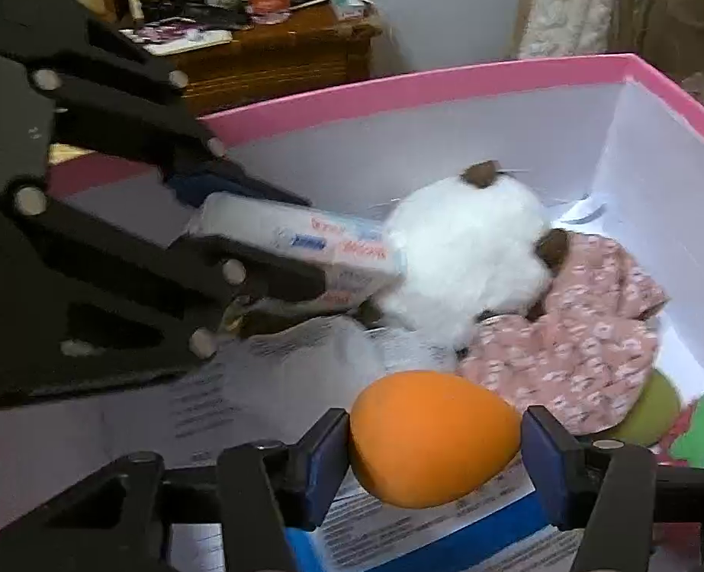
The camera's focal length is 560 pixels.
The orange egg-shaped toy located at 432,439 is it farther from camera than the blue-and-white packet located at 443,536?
No
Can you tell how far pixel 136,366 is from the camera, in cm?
About 12.2 centimeters
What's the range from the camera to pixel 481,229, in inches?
About 8.6 inches
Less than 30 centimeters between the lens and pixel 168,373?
Yes
